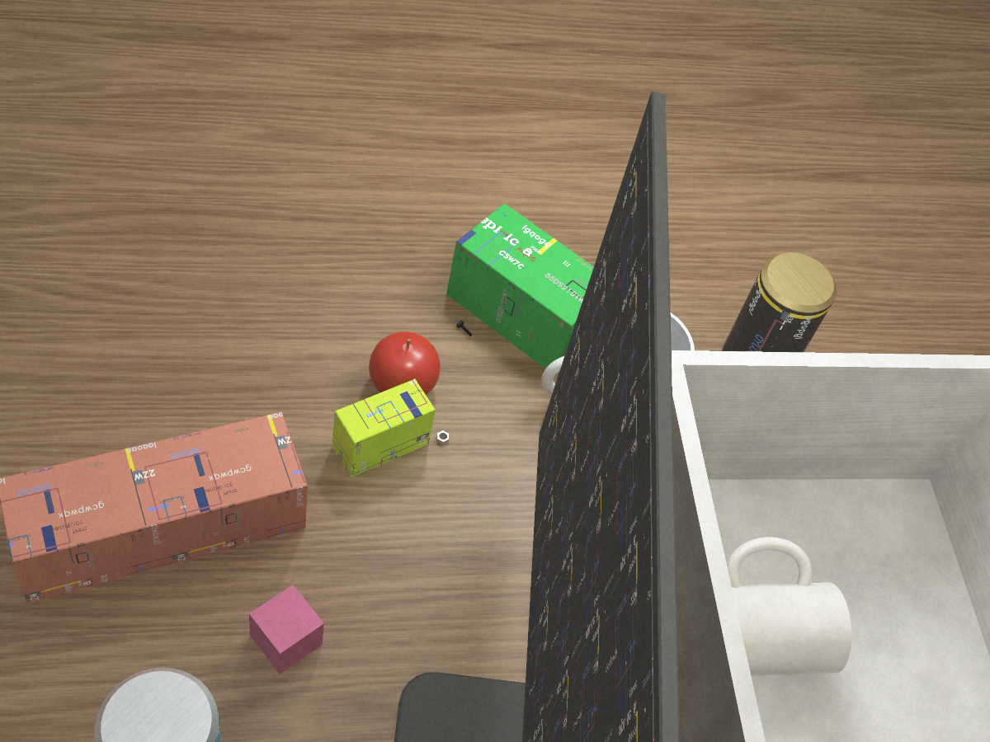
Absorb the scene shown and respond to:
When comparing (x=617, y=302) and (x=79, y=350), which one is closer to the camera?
(x=617, y=302)

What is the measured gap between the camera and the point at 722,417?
971 mm

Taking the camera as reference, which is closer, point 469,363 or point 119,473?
point 119,473

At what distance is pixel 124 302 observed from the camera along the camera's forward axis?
42.21 inches

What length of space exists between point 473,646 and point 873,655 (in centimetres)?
31.9

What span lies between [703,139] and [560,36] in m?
0.206

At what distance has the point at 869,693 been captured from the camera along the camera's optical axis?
0.957m

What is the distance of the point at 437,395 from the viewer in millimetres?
1064

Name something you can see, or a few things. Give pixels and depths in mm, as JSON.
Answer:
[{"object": "can", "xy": [783, 306], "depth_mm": 1026}]

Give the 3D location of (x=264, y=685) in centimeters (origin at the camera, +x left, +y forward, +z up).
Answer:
(16.7, 89.3, -22.8)

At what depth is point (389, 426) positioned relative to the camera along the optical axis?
0.974 m

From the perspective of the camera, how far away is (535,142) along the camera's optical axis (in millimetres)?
1266

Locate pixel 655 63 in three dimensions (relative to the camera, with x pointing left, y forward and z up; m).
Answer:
(-0.179, 1.369, 0.343)

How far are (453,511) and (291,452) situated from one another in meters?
0.148

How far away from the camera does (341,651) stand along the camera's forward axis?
36.08 inches

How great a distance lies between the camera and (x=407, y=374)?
1.013 m

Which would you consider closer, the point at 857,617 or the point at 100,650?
the point at 100,650

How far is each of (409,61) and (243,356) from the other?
42.4 cm
